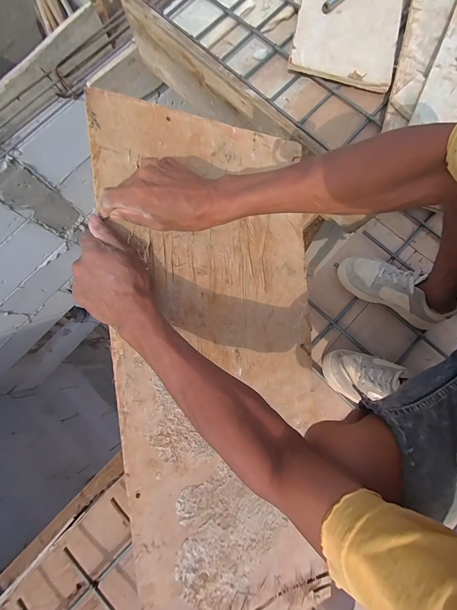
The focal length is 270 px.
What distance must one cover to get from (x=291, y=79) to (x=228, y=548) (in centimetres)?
115.9

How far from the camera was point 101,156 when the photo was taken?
1.119 ft

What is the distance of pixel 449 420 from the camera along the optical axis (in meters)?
0.316

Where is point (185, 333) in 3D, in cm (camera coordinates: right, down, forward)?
(-6.1, 4.0, 40.4)

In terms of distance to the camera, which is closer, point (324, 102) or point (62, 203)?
point (324, 102)

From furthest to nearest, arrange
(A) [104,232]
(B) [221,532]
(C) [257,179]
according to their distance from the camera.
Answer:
(B) [221,532] → (A) [104,232] → (C) [257,179]

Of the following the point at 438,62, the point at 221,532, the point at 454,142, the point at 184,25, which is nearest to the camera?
the point at 454,142

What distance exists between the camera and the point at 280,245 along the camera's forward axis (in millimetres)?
470

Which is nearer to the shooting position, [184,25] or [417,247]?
[417,247]

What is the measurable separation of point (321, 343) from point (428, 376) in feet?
0.889

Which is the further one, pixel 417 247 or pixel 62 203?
pixel 62 203

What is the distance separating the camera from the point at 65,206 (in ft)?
3.591

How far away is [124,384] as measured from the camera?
1.218ft

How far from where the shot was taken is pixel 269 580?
19.43 inches

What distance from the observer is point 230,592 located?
0.458 metres

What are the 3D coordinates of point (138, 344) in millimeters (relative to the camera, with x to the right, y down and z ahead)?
(-105, 45, 322)

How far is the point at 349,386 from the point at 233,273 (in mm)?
383

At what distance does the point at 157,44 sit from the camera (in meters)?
0.749

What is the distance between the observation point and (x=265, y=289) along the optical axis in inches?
18.01

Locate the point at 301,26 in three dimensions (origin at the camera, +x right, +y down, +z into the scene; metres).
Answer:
(0.219, -0.819, 0.746)

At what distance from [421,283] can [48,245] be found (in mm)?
1344

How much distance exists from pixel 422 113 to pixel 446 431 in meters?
0.751
